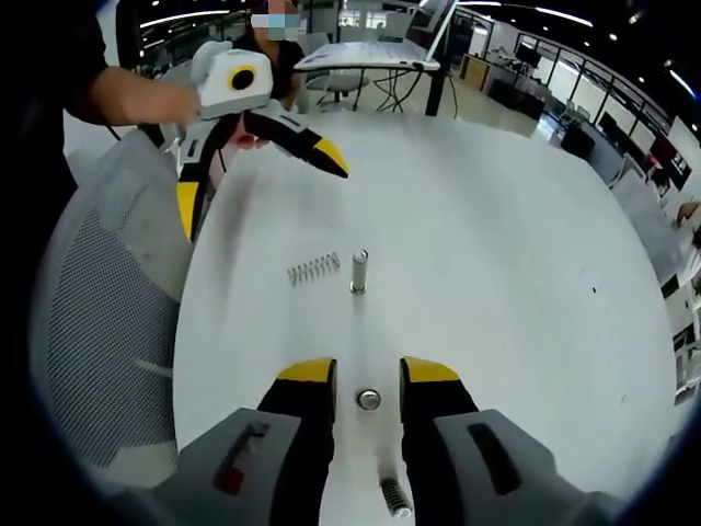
The spot at pixel (x=269, y=372) has a depth from the camera of 18 centimeters.
When the spot at pixel (x=519, y=119) and the spot at pixel (x=236, y=354) are compared by camera distance, the farther is the spot at pixel (x=519, y=119).
In camera coordinates, the spot at pixel (x=228, y=173) has a depth of 33 centimeters.
The spot at pixel (x=348, y=152) lies at roughly 36 centimeters from the camera.
From the viewpoint of this photo, the spot at pixel (x=347, y=384) is 18 centimeters away.
Looking through the camera, the spot at pixel (x=367, y=423) is about 16 centimeters away.
Between the spot at pixel (x=348, y=152) and the spot at pixel (x=269, y=372), the distance is 34 centimeters.
The vector from the spot at pixel (x=236, y=354) to the spot at pixel (x=347, y=384) has a length of 11 centimeters.
